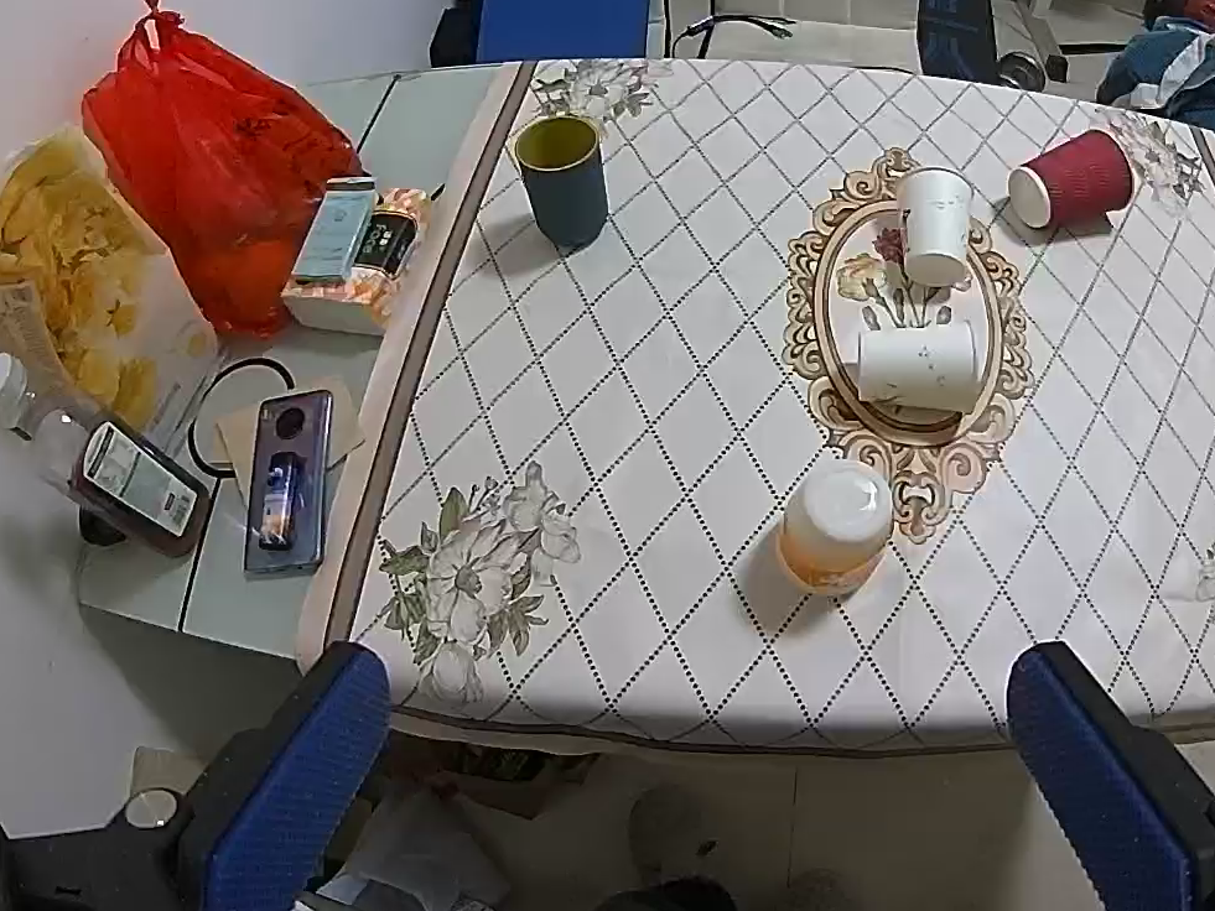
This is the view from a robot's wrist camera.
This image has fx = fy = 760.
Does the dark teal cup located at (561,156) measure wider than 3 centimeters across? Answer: yes
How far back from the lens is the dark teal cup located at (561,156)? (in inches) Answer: 24.4 inches
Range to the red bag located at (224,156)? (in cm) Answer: 55.1 centimeters
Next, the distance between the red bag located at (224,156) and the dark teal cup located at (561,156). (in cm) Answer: 31.0 centimeters
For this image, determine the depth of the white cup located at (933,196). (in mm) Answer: 610 millimeters
